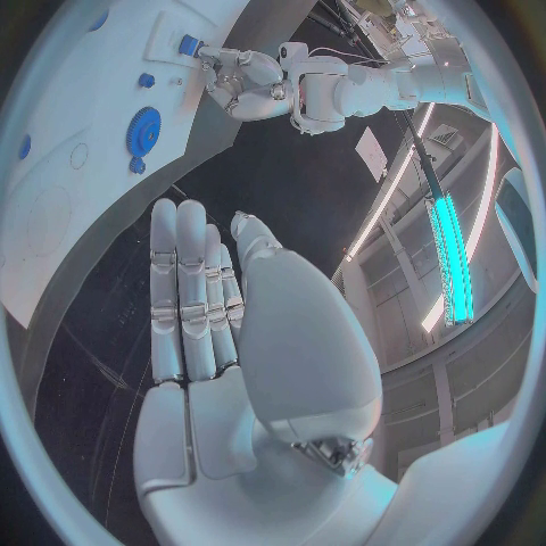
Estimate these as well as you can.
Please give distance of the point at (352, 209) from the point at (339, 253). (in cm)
28
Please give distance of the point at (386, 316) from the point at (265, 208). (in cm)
280
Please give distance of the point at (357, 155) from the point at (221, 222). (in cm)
101
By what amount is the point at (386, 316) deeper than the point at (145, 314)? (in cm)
179
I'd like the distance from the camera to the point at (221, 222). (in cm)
93
